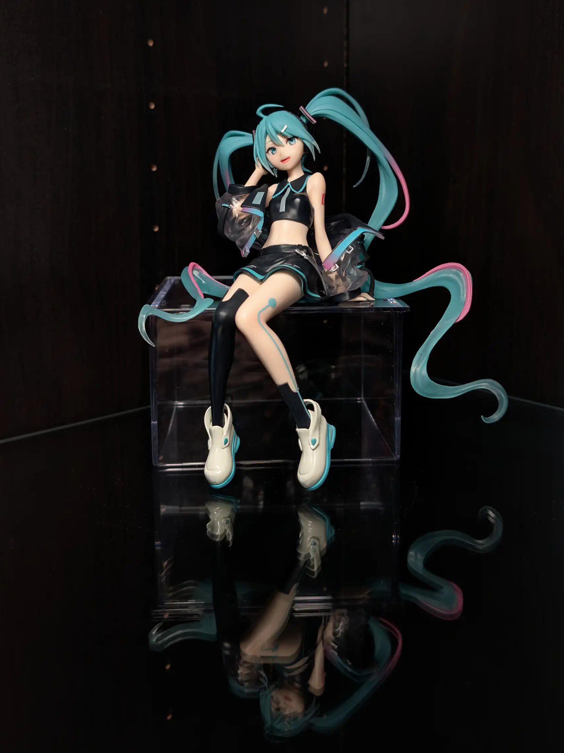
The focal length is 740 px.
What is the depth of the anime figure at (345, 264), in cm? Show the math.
Endpoints: (214, 156), (330, 466)
True size ~ 14.2 cm
Apparent size = sqrt((330 - 214)**2 + (466 - 156)**2) = 331 px
Distance = focal length * true size / apparent size = 740 * 14.2 / 331 = 31.7 cm
